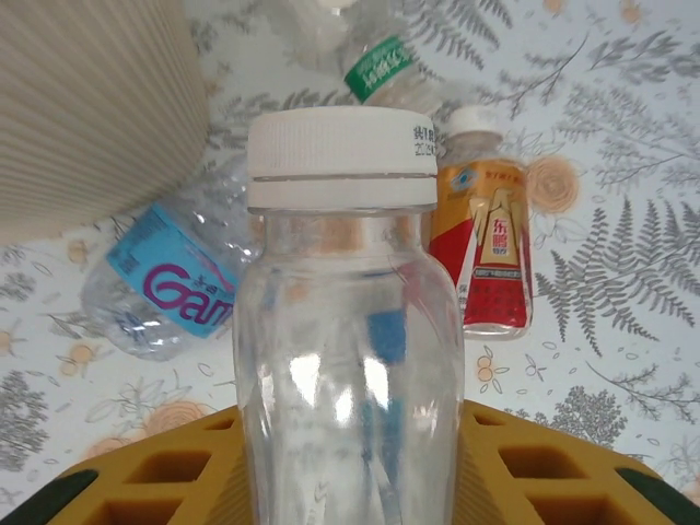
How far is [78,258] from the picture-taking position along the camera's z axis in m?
0.263

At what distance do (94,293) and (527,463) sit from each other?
0.237 metres

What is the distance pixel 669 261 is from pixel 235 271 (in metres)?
0.293

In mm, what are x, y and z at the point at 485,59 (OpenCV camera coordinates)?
(96, -139, 293)

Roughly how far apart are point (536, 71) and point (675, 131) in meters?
0.110

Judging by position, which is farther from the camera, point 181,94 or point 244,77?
point 244,77

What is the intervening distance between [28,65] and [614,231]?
326 millimetres

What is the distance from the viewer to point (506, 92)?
29.3 cm

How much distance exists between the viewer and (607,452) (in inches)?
2.67

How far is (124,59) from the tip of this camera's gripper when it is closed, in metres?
0.137

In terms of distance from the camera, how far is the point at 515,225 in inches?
9.04

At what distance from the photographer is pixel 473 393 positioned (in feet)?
0.918

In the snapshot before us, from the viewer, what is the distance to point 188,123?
0.747 feet

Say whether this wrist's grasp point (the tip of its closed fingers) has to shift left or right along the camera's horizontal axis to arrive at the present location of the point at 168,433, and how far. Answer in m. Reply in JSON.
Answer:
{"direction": "left", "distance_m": 0.034}

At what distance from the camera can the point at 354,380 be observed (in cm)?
7.2

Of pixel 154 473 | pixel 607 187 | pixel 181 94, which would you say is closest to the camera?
pixel 154 473

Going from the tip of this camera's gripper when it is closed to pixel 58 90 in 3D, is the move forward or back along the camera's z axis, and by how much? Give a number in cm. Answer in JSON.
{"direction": "forward", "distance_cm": 2.6}

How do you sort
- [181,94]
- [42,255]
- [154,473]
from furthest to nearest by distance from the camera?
1. [42,255]
2. [181,94]
3. [154,473]

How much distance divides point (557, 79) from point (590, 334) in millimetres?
177

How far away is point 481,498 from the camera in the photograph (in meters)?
0.061

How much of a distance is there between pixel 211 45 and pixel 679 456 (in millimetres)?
416

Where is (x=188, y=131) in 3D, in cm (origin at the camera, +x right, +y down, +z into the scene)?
(-8.5, -7.1, 23.2)

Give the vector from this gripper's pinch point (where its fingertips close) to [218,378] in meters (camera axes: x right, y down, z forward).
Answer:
(-0.081, 0.037, 0.172)

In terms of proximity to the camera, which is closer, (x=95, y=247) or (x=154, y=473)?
(x=154, y=473)

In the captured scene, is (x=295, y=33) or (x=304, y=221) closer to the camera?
(x=304, y=221)

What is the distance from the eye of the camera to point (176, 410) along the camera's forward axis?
26.3cm

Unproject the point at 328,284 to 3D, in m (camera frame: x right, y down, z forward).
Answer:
(-0.003, 0.004, 0.076)
